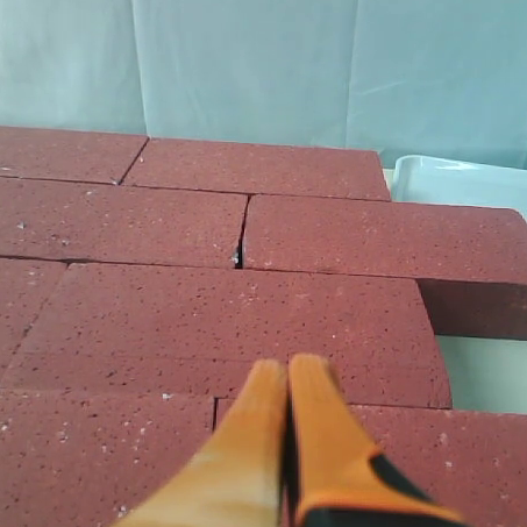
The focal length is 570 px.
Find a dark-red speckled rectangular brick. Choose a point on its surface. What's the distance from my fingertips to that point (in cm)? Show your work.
Where the fingertips would meet: pixel (290, 401), depth: about 12.0 cm
Dark-red speckled rectangular brick: pixel (170, 163), depth: about 54.7 cm
Forward = object depth - fingertip depth = 54.7 - 12.0 = 42.7 cm
Right of the fingertips: about -11.7 cm
Down from the fingertips: about -11.3 cm
Distance = sqrt(forward^2 + right^2 + down^2) = sqrt(42.7^2 + (-11.7)^2 + (-11.3)^2) = 45.7 cm
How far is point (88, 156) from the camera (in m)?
0.55
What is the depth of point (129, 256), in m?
0.40
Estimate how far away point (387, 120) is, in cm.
70.9
